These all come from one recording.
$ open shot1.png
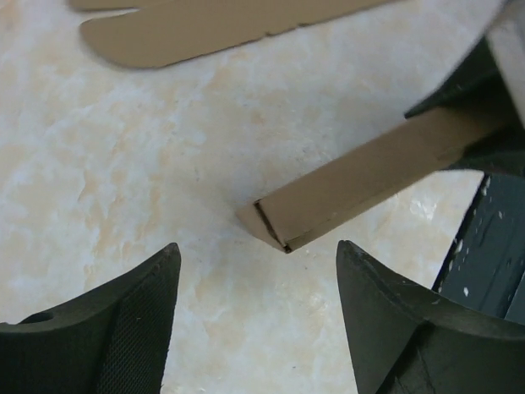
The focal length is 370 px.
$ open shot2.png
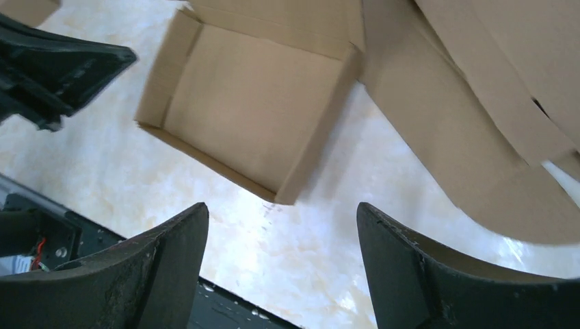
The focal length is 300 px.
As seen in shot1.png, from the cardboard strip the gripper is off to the right.
